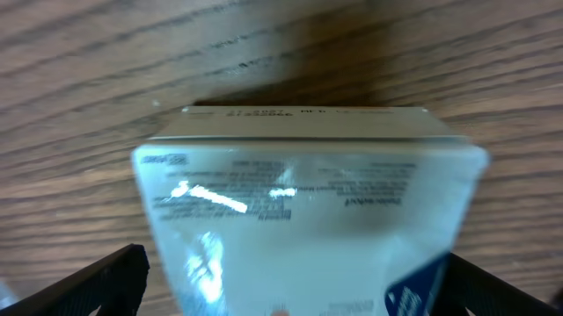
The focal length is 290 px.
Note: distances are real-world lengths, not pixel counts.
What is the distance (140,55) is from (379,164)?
0.083 m

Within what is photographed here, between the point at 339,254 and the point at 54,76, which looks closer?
the point at 339,254

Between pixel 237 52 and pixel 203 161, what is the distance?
45 mm

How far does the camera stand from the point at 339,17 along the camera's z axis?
0.087 metres

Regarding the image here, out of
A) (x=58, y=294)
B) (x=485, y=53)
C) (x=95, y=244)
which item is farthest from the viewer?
(x=95, y=244)

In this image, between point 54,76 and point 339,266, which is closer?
point 339,266

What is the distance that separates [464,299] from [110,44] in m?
0.128

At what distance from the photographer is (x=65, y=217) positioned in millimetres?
127

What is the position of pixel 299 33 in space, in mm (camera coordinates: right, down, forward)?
(6, -39, 89)

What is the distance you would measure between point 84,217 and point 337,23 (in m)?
0.130

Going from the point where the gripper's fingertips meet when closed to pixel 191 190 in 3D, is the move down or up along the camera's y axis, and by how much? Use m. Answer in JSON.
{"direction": "up", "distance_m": 0.027}

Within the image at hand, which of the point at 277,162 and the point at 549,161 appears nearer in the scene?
the point at 277,162

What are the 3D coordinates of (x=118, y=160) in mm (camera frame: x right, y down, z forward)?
(-64, 1, 112)

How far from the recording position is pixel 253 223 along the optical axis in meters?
0.070

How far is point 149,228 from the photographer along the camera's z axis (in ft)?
0.416

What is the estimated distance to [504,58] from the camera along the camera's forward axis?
89 mm

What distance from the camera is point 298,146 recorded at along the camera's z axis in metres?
0.063

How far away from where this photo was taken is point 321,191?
66 millimetres

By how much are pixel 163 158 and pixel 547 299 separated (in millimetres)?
179

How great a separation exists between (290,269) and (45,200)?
0.116 m

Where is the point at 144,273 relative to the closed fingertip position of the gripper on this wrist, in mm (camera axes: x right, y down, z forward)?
(-45, 4, 1)

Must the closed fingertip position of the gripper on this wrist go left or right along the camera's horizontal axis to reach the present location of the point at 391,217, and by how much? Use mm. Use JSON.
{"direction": "right", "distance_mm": 27}

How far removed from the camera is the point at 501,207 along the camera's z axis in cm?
11.3

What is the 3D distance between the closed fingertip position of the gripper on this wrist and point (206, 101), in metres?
0.060

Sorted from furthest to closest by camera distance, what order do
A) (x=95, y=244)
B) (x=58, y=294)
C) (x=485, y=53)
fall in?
(x=95, y=244), (x=485, y=53), (x=58, y=294)

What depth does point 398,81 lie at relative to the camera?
94 millimetres

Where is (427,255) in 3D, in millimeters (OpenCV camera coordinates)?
(38, 26, 73)
